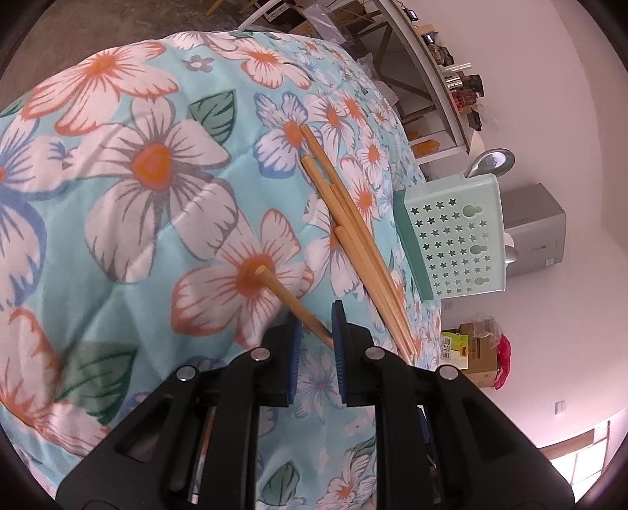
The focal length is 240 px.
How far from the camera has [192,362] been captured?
69mm

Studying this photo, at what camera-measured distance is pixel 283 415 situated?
89 mm

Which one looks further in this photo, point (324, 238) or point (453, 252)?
point (453, 252)

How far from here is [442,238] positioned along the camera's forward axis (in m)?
0.276

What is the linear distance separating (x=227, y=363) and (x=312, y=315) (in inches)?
1.84

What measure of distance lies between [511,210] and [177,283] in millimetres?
2429

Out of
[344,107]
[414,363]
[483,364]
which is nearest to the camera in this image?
[344,107]

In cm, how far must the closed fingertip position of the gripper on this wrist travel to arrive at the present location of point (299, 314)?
2.6

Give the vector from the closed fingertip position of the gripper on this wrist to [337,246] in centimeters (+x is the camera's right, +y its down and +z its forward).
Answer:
(1.4, -3.7, 1.6)

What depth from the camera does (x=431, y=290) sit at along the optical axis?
1.095 feet

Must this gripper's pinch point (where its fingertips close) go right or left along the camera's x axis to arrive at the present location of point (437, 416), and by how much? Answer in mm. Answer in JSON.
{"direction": "right", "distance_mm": 38}

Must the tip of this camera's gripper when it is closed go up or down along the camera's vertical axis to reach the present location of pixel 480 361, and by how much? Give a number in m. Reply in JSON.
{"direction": "down", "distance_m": 0.739}

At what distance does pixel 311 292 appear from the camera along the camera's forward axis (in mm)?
122

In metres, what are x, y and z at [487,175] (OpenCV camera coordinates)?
(0.194, -0.084, 0.212)

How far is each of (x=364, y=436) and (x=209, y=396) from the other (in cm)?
13.5

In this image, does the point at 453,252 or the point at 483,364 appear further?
the point at 483,364

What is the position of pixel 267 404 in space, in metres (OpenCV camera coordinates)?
(-0.015, 0.050, 0.065)

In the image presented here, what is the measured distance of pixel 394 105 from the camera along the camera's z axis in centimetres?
133.7

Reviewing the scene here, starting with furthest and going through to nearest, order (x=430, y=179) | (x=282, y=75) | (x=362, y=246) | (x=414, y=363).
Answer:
(x=430, y=179)
(x=414, y=363)
(x=362, y=246)
(x=282, y=75)

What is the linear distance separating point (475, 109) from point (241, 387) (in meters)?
2.402

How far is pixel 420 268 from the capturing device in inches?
12.44

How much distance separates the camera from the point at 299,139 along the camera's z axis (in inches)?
5.17

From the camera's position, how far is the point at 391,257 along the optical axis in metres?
0.220

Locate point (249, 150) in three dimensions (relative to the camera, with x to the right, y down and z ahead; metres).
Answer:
(-0.030, -0.045, 0.101)

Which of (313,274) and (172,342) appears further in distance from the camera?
(313,274)

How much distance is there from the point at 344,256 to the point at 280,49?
0.187 m

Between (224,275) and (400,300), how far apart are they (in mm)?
189
